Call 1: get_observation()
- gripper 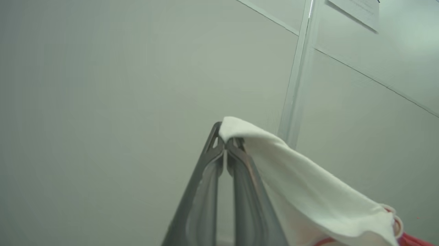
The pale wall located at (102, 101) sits 371 mm from the camera.
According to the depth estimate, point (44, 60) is 341 mm from the camera.
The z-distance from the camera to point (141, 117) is 394 mm.
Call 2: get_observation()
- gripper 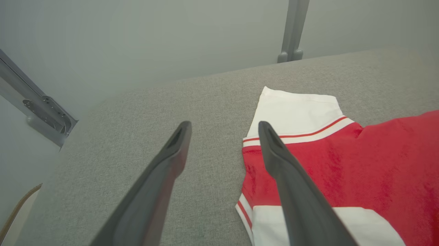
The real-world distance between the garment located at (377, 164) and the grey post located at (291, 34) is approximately 588 mm.
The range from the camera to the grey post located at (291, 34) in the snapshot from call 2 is 634 mm.
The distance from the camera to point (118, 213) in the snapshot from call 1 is 366 mm.
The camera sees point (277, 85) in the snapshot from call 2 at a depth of 332 mm.
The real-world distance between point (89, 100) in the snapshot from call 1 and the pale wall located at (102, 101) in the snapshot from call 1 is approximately 27 mm.
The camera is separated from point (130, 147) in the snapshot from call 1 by 383 mm.
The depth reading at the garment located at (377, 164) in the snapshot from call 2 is 192 mm.
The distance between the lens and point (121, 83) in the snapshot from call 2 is 669 mm.
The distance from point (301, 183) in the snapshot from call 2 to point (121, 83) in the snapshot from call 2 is 757 mm.
